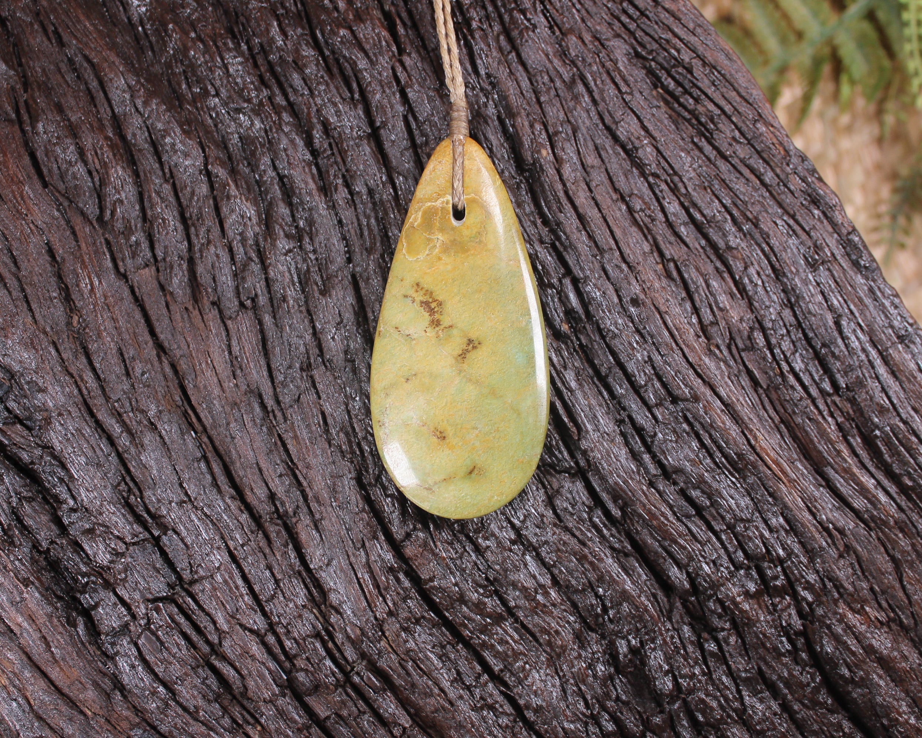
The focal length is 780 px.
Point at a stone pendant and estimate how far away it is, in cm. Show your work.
Position in the image: (460, 349)
Opposite edges: (457, 518), (468, 138)
Size in the image = √((468 - 457)² + (518 - 138)²) = 380 px
Physical size ≈ 6.0 cm
Distance from the camera = focal length × physical size / size in the image = 780 × 6.0 / 380 = 12.3 cm
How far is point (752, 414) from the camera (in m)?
0.130
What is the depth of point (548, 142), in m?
0.137
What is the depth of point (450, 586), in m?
0.124
